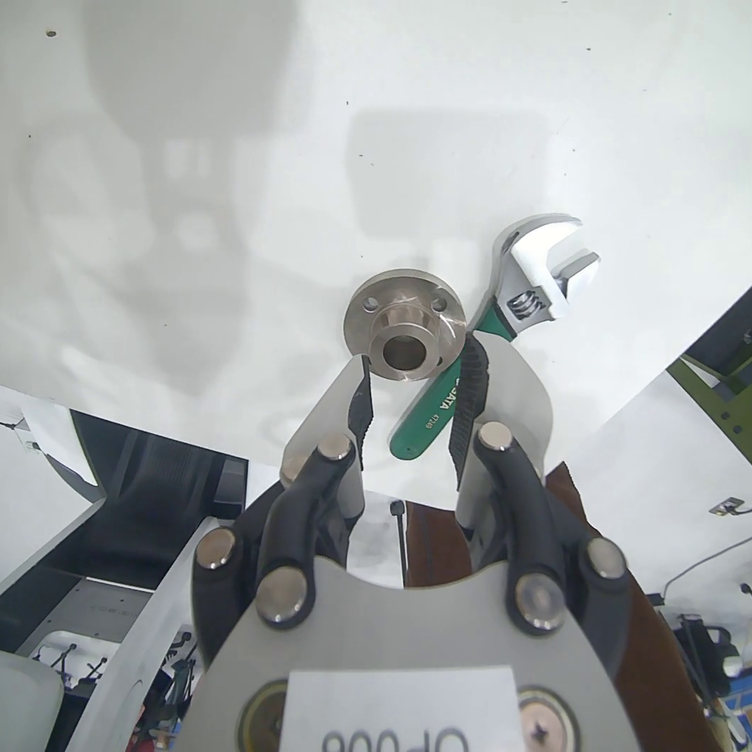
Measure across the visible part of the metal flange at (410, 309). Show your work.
Real size ~ 4.9 cm
Edge pixels: (387, 378), (423, 271)
Size in pixels = sqrt((423 - 387)**2 + (378 - 271)**2) = 113 px
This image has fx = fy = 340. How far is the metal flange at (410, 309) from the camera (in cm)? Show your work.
Depth = focal length * real size / size in pixels = 340 * 4.9 / 113 = 14.7 cm
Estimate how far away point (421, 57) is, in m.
0.10
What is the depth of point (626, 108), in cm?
11.0
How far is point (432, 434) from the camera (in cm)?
19.7
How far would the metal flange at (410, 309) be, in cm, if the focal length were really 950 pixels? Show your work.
Depth = focal length * real size / size in pixels = 950 * 4.9 / 113 = 41.2 cm
